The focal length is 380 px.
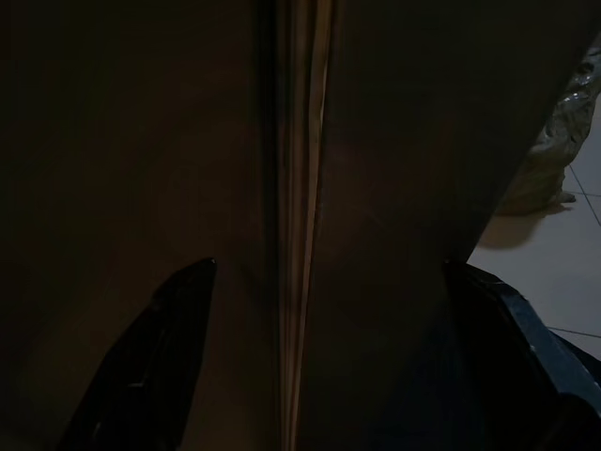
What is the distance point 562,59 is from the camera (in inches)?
3.43

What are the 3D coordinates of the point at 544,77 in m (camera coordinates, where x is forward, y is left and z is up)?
(0.088, -0.057, 0.034)

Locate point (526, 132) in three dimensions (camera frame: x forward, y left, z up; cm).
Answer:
(10.2, -6.1, 2.5)

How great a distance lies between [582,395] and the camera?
6.2 centimetres

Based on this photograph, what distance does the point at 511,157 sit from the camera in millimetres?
103

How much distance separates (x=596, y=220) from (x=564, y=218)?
0.090m

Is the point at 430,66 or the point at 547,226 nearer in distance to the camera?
the point at 430,66

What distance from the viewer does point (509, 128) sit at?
9.3 centimetres

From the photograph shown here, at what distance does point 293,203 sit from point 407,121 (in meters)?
0.035

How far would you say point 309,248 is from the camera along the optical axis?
11.2 centimetres

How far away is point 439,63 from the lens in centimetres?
8.0

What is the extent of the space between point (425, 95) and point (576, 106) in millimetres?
1042

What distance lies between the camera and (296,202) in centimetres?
10.2

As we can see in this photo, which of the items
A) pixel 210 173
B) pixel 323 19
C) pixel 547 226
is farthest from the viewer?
pixel 547 226

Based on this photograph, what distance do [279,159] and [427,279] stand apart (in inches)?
2.35

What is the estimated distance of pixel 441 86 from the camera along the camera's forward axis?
8.3 centimetres

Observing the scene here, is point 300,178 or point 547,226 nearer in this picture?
point 300,178

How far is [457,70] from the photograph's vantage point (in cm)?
8.1

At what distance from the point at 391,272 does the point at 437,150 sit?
41 millimetres

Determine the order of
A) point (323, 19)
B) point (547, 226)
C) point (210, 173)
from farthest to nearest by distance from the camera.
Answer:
1. point (547, 226)
2. point (210, 173)
3. point (323, 19)

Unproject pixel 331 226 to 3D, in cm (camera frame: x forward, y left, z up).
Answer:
(10.6, -0.8, -0.1)

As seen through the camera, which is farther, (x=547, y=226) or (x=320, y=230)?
(x=547, y=226)

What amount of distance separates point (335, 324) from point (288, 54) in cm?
9.0
